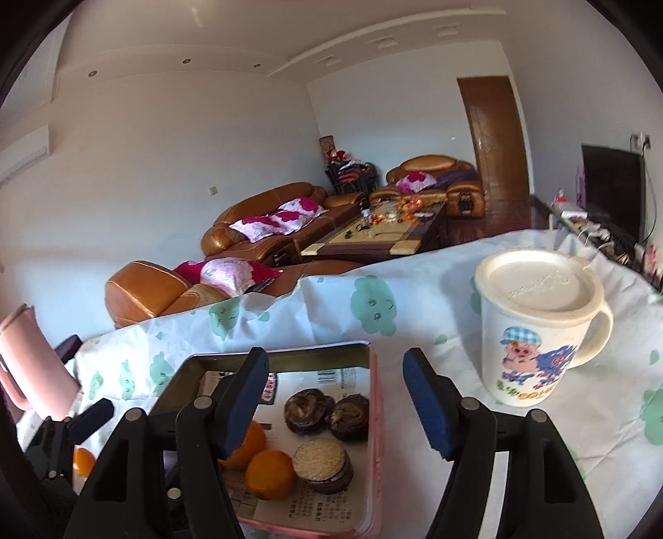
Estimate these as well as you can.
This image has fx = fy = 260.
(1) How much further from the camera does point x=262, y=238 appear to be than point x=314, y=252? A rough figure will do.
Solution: The depth of point x=262, y=238 exceeds that of point x=314, y=252 by 58 centimetres.
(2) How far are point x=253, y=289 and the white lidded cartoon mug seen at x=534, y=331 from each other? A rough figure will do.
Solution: The distance separating point x=253, y=289 and the white lidded cartoon mug seen at x=534, y=331 is roughly 140 centimetres.
